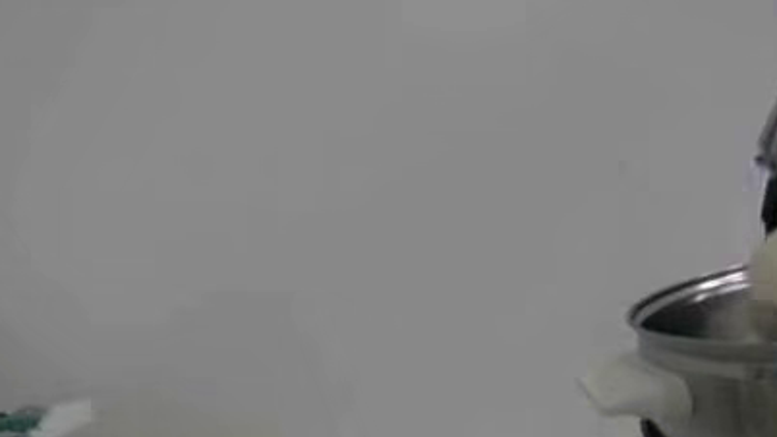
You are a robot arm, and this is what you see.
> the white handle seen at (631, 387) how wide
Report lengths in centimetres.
About 5.6 cm, judging by the image.
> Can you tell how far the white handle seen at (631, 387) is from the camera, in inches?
Around 13.3 in.
